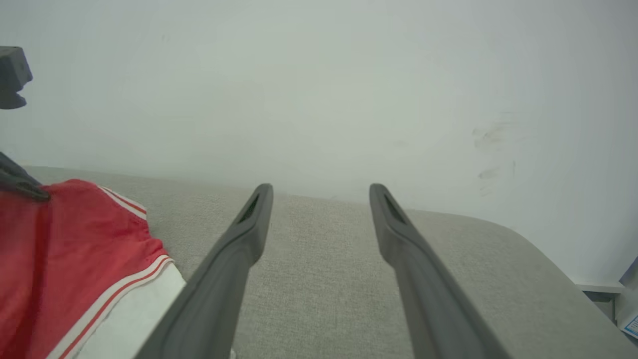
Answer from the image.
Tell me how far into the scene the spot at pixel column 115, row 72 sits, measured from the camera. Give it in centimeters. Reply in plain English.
Roughly 55.5 centimeters from the viewpoint.

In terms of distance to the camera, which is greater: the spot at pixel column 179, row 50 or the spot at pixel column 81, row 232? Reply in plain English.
The spot at pixel column 179, row 50, by depth.

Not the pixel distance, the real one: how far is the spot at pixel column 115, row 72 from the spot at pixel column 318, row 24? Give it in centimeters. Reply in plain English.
approx 49.0 centimeters

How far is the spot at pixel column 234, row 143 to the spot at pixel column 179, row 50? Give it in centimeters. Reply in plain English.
Straight line: 23.0 centimeters.

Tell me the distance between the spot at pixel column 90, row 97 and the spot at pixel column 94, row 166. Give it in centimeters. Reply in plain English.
Looks like 19.4 centimeters.

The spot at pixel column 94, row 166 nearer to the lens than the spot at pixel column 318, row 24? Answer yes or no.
No

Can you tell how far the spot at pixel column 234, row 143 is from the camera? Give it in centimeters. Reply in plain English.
Roughly 59.5 centimeters.

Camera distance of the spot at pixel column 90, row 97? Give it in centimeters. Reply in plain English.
Approximately 58.7 centimeters.

